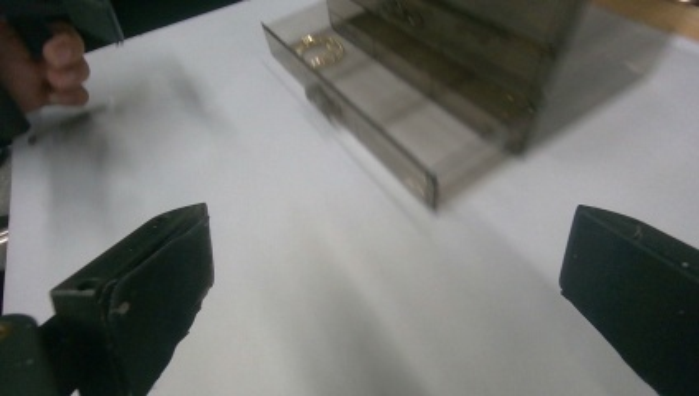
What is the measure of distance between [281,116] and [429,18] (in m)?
0.126

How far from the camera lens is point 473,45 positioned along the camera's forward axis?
21.2cm

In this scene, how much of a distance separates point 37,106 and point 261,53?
178mm

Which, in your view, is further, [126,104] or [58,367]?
[126,104]

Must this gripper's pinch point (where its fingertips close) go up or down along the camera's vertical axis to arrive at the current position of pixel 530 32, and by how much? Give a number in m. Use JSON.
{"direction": "up", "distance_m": 0.089}

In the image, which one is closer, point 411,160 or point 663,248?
point 663,248

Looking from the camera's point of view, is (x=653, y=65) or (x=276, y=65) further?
(x=276, y=65)

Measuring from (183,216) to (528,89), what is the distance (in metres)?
0.187

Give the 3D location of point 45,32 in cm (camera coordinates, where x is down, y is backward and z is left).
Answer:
(-10.3, -22.1, 18.8)

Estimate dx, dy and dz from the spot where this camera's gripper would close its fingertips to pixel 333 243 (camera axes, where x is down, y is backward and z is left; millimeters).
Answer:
(19, -92, 17)

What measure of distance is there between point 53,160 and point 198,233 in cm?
27.6

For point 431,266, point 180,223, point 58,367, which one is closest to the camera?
point 58,367

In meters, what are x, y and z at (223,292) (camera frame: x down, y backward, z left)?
(0.051, -0.192, 0.067)

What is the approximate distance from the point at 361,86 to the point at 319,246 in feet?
0.476

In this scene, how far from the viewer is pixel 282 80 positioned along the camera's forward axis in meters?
0.307

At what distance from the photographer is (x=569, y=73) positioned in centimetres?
18.6

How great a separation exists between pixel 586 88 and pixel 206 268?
230 millimetres

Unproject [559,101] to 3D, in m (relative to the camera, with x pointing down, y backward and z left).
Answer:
(-0.054, -0.202, -0.119)

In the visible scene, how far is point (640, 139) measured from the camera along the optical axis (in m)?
0.226

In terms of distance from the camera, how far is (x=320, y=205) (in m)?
0.221

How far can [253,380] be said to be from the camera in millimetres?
164

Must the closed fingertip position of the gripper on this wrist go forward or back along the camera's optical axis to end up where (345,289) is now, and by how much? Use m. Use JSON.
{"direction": "forward", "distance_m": 0.074}

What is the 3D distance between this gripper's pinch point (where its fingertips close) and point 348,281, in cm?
8.6

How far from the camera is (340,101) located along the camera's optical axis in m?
0.237

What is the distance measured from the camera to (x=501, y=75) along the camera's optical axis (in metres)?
0.204

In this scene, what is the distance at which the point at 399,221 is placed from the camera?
20.8 centimetres

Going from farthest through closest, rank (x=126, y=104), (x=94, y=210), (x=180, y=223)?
(x=126, y=104), (x=94, y=210), (x=180, y=223)
